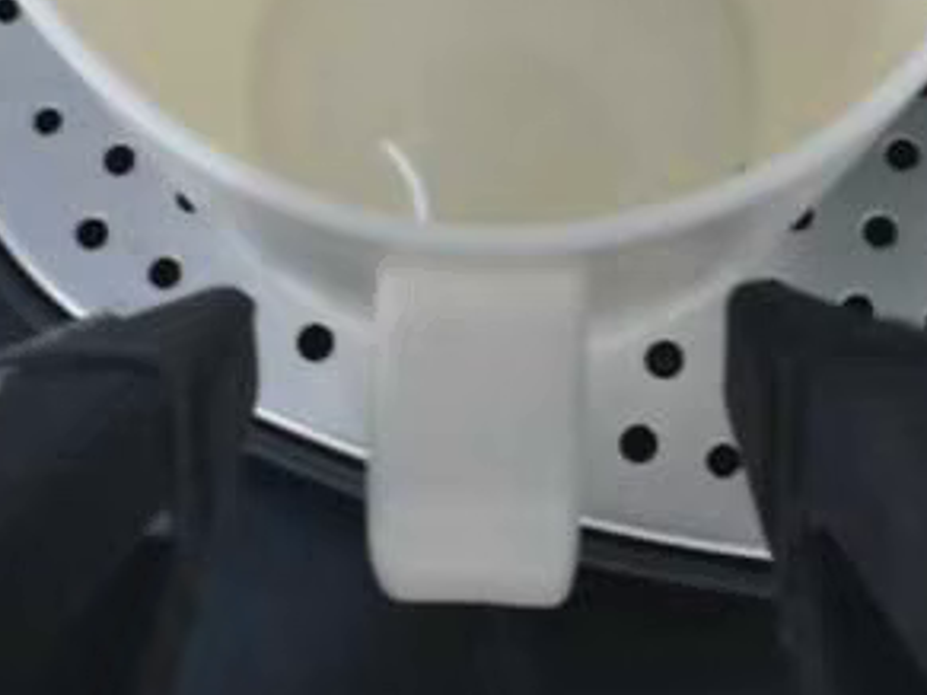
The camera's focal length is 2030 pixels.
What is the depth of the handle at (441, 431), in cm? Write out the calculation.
Physical span ≈ 1.5 cm
Opposite edges: (366, 429), (576, 436)
Span in pixels = √((576 − 366)² + (436 − 429)²) = 210 px
Depth = focal length × physical span / span in pixels = 2030 × 1.5 / 210 = 14.5 cm
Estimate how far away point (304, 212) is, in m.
0.131
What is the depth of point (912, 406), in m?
0.095
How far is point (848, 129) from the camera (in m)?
0.134
